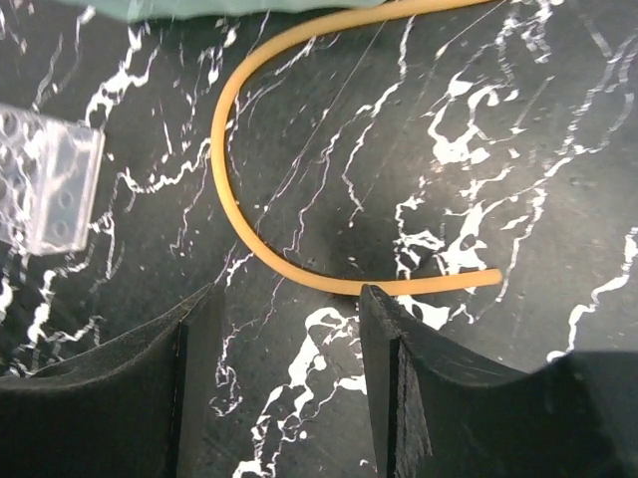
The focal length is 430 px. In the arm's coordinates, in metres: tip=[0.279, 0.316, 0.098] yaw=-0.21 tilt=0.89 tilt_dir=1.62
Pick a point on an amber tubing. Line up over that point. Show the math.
Amber tubing: pixel (294, 39)
Spot straight below the gripper: (342, 272)
Gap right in the picture ≈ -0.023 m
Gap up in the picture ≈ 0.122 m
Picture right, in the arm's axes = (cos(yaw), sin(yaw)) = (cos(-0.21), sin(-0.21)) = (0.978, -0.208)
Picture up, in the arm's axes = (-sin(yaw), cos(yaw)) = (0.208, 0.978)
Move = gap right × picture right + gap up × picture up = -0.023 × (0.978, -0.208) + 0.122 × (0.208, 0.978) = (0.003, 0.124) m
Target = tip + move = (0.279, 0.316) + (0.003, 0.124) = (0.282, 0.440) m
Distance to move = √(0.003² + 0.124²) = 0.124 m
Already lined up (within 0.02 m)? 0.124 ≥ 0.02, so no
